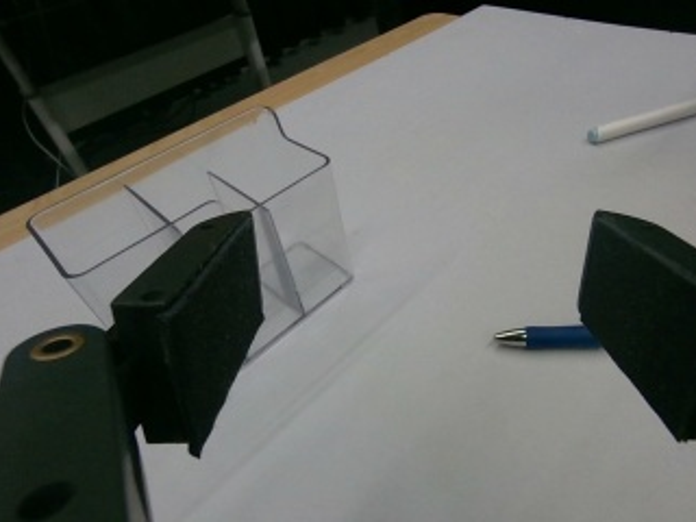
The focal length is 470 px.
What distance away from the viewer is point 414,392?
0.234 m

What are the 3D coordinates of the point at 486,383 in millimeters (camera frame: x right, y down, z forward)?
(69, 61, 230)

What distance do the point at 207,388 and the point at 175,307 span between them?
18 millimetres

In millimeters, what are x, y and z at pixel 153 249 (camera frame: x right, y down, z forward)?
(-77, -5, 195)

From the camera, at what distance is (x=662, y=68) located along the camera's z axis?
441mm

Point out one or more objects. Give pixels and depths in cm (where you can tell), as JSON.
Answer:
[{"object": "blue pen", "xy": [553, 336], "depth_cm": 23.2}, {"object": "organizer", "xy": [288, 185]}]

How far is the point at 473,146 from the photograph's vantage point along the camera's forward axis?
1.278ft

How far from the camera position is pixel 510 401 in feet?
0.723

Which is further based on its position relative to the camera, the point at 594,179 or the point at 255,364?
the point at 594,179

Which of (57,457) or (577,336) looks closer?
(57,457)

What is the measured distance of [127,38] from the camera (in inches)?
63.83

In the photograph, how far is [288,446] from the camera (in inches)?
8.85

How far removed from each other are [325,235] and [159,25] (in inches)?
68.72

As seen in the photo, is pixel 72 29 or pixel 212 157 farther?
pixel 72 29

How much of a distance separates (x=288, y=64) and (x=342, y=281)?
196.3 cm

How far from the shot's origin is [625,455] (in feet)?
0.633

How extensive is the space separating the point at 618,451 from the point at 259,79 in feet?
6.207

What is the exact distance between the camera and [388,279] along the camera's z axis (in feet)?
0.964
